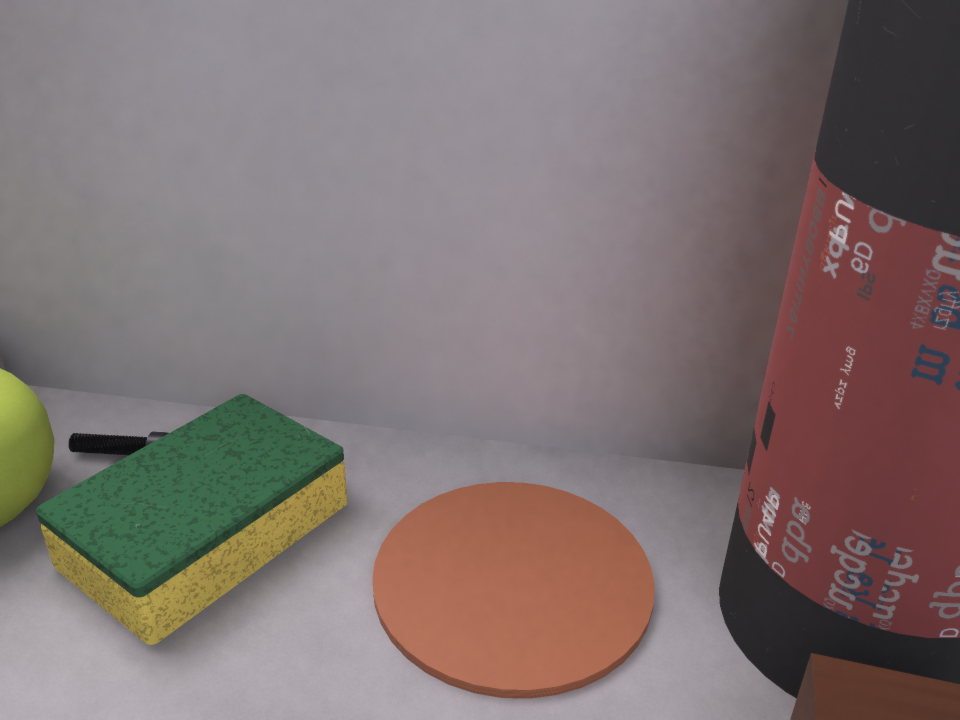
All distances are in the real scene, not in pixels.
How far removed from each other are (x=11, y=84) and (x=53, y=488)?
0.153m

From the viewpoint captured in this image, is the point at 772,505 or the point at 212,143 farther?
the point at 212,143

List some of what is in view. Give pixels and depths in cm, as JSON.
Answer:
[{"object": "coaster", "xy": [513, 590], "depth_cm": 31.0}]

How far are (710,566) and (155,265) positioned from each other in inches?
9.62

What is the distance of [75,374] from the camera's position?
0.407 metres

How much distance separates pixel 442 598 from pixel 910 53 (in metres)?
0.211

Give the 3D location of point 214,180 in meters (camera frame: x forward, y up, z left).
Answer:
(0.344, 0.068, 0.100)

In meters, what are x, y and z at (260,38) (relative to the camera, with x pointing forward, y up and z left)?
(0.313, 0.110, 0.075)

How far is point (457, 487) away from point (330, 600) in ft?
0.239

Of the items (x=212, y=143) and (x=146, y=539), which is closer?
(x=146, y=539)

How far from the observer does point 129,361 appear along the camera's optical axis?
0.398 meters

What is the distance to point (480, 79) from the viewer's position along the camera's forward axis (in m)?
0.307

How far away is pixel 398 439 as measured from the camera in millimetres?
386

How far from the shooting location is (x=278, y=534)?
321mm

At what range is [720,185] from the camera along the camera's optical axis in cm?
31.2

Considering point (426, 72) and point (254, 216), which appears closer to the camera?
point (426, 72)

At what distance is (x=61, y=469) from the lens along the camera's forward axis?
1.199ft

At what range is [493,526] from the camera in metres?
0.336
